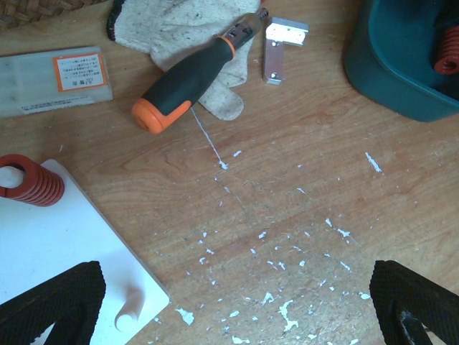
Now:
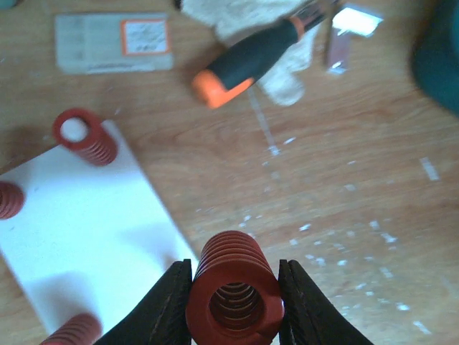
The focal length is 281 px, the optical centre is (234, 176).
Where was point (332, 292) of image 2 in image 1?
[297, 293]
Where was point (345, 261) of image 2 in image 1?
[305, 262]
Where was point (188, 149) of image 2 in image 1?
[138, 176]
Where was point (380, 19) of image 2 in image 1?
[306, 30]
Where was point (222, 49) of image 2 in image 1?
[160, 74]
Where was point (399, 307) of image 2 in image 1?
[361, 296]
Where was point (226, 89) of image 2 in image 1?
[164, 114]
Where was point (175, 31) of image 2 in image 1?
[111, 62]
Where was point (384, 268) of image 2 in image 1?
[343, 262]
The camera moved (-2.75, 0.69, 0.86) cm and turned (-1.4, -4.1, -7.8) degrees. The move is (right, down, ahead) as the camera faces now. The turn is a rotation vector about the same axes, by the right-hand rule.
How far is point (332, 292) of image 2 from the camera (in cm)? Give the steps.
Same point in image 1: (297, 293)
Lens distortion: small
Corrected for the turn = (297, 293) rotated by (1.4, 4.1, 7.8) degrees = (301, 296)
Parallax in x = 301 - 332 = -31 px
Pixels from centre = 301 - 234 = 67 px
Depth = (focal length × move right - pixels from centre × move ahead) / parallax = (281 × (-2.75) - 67 × 0.86) / (-31) = (-772.75 - 57.62) / (-31) = -830.37 / (-31) = 26.8 cm
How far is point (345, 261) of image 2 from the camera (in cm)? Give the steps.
Same point in image 1: (305, 262)
Lens distortion: small
Corrected for the turn = (305, 262) rotated by (1.4, 4.1, 7.8) degrees = (314, 266)
Parallax in x = 314 - 345 = -31 px
Pixels from centre = 314 - 234 = 80 px
Depth = (focal length × move right - pixels from centre × move ahead) / parallax = (281 × (-2.75) - 80 × 0.86) / (-31) = (-772.75 - 68.8) / (-31) = -841.55 / (-31) = 27.1 cm
